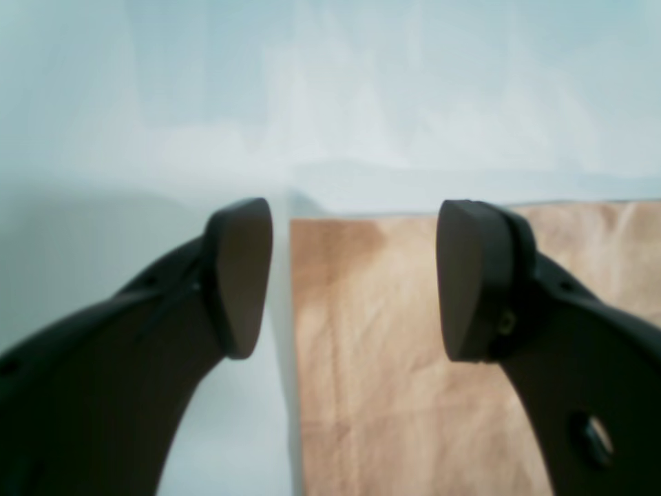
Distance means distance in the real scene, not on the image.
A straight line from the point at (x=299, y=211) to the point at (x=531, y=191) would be 9.7 cm long.
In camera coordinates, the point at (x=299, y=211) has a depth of 15.2 cm.
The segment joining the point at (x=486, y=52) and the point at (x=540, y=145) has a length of 4.7 cm.
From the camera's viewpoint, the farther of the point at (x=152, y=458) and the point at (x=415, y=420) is the point at (x=415, y=420).
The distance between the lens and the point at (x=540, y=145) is 15.2 cm.
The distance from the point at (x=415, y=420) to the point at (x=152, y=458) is 9.6 cm.
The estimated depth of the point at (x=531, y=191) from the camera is 15.0 cm.
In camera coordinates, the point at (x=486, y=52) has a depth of 15.7 cm.
